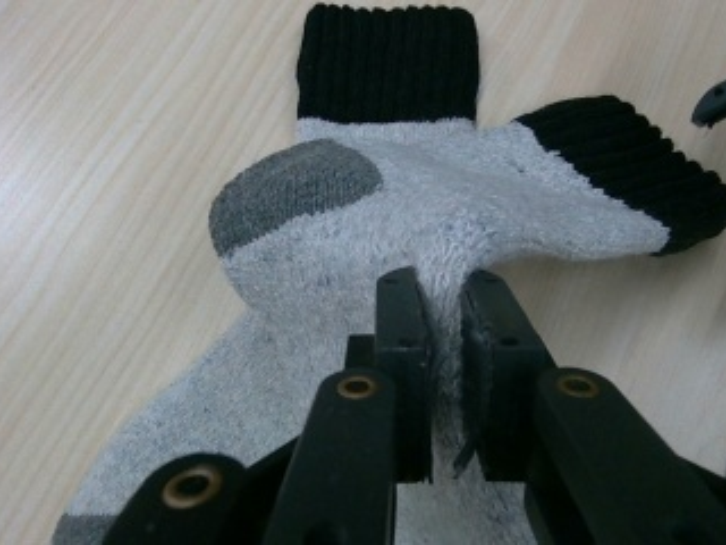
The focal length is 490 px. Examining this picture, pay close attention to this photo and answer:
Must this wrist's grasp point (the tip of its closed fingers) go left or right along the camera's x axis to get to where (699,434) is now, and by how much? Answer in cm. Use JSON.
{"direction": "right", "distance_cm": 12.0}

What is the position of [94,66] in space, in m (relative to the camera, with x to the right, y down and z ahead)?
(-0.142, -0.109, 0.270)

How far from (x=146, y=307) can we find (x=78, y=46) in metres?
0.15

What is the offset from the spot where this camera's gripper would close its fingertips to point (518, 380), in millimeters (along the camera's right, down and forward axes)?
(7, 9, -37)

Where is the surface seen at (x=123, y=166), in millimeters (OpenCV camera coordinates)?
(-118, -52, 251)

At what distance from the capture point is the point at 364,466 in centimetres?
5.6

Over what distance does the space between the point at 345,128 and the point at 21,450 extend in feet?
0.65

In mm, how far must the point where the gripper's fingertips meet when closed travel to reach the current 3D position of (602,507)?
66

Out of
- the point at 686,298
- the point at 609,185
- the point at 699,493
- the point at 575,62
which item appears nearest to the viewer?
the point at 699,493

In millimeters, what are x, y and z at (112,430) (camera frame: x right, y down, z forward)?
(-106, 67, 216)

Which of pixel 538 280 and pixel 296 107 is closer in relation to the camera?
pixel 538 280

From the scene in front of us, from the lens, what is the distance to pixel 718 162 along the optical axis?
0.22m

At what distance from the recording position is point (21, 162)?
257 millimetres

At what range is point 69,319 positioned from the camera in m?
0.23

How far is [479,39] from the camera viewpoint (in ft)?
0.83

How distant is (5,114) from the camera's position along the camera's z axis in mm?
266

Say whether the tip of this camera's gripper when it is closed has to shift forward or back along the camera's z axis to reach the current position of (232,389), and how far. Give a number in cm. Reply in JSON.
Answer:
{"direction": "forward", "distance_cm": 9.1}

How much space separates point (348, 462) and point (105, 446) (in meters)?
0.19

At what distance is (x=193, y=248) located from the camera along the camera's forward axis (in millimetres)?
236

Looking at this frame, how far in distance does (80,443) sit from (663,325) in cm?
25.5

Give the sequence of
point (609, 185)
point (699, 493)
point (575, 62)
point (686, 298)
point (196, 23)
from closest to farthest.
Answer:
point (699, 493) → point (609, 185) → point (686, 298) → point (575, 62) → point (196, 23)

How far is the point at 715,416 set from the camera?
0.19 m

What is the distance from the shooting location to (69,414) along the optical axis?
0.22 metres

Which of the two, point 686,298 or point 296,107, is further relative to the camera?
point 296,107

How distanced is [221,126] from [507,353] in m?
0.22

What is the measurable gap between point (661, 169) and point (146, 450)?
235mm

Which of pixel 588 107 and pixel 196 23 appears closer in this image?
pixel 588 107
